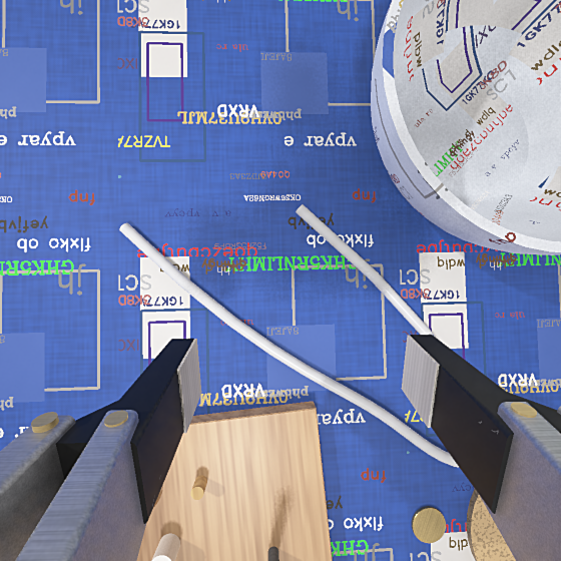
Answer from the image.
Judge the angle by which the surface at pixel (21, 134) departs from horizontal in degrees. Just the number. 0
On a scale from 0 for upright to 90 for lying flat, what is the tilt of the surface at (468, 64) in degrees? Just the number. 50
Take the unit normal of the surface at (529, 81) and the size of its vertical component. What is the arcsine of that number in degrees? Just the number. 50
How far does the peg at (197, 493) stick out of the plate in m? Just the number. 0.01
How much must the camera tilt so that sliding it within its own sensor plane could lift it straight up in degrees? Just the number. 86
